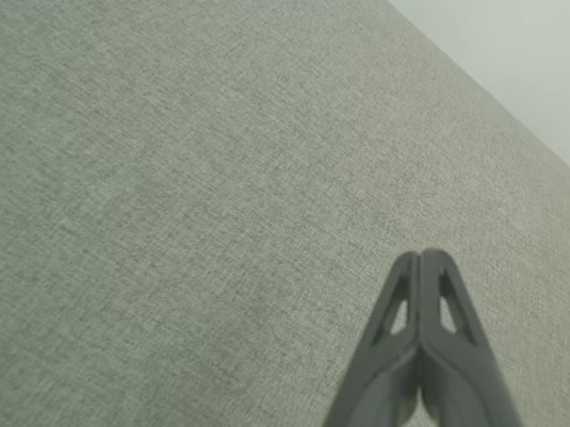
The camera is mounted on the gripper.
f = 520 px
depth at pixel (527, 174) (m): 0.341
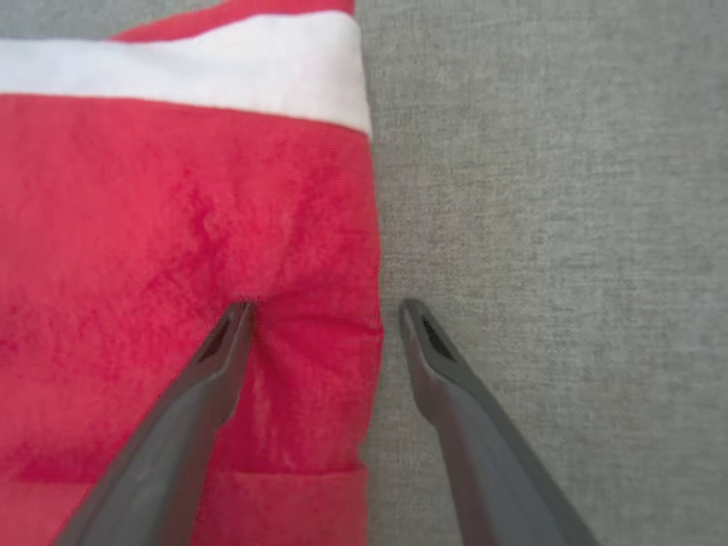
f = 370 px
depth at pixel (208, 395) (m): 0.074
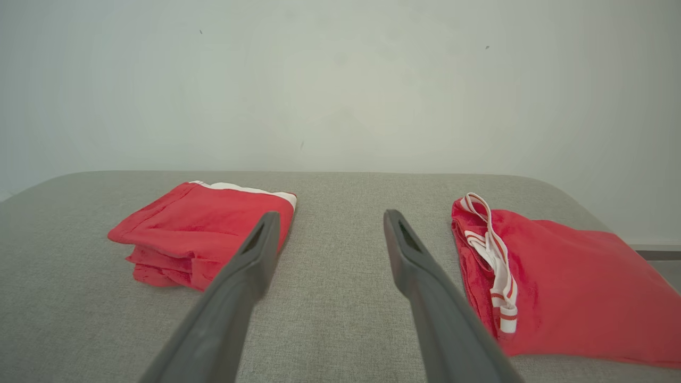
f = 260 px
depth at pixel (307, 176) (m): 0.474
